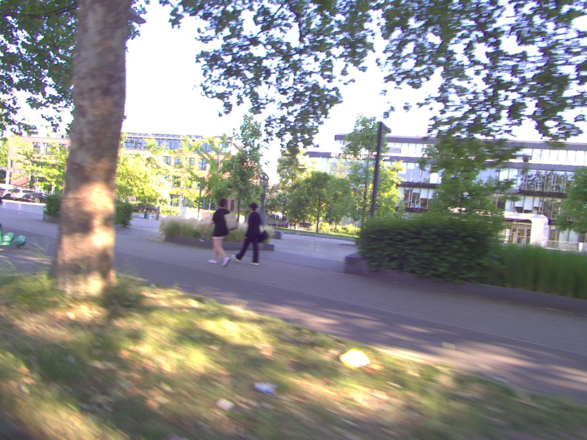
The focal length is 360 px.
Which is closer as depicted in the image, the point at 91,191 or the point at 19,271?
the point at 91,191

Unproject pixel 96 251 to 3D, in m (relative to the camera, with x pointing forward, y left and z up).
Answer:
(4.31, 2.30, -0.36)

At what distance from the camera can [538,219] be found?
42.8 meters

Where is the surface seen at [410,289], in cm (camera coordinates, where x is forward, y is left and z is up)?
(819, -268, -152)

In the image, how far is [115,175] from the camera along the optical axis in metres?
4.48

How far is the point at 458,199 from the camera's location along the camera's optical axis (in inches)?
640

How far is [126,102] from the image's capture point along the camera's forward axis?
464 cm

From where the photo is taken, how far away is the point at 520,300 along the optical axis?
7.41 m

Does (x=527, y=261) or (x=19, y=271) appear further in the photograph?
(x=527, y=261)

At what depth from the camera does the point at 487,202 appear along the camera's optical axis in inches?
621

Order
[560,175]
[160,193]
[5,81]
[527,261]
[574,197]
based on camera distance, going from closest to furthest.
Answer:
1. [527,261]
2. [5,81]
3. [574,197]
4. [160,193]
5. [560,175]

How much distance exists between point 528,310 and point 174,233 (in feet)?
36.3

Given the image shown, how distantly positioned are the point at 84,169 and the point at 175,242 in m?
9.27

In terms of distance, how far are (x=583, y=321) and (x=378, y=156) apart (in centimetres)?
725

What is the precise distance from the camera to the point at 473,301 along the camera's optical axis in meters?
7.33

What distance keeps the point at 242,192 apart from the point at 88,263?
15488mm

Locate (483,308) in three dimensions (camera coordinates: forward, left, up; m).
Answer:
(6.68, -3.59, -1.62)

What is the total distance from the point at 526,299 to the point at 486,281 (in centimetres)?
84

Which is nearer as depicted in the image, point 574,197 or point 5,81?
point 5,81

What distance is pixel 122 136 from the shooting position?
457 cm

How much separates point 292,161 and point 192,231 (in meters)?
4.28

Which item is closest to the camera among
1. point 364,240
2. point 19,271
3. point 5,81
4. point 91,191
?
point 91,191

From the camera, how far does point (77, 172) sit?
168 inches
